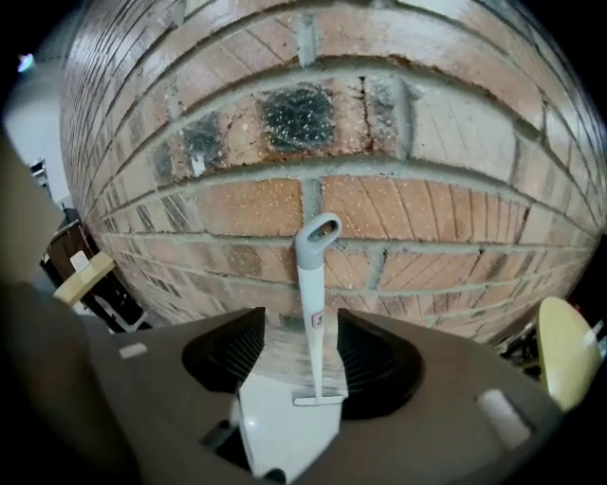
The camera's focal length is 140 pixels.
Input: What is the depth value of the brick wall @ <427, 218>? Roughly is fine.
Output: Approximately 90mm.
Input: How far into the scene is the white broom @ <312, 285>, counting from the camera? Roughly is fine.
Output: That's 126mm.
Input: what is distance of the point at <197, 256> to the camera
Roughly is fine.
Output: 169mm from the camera.
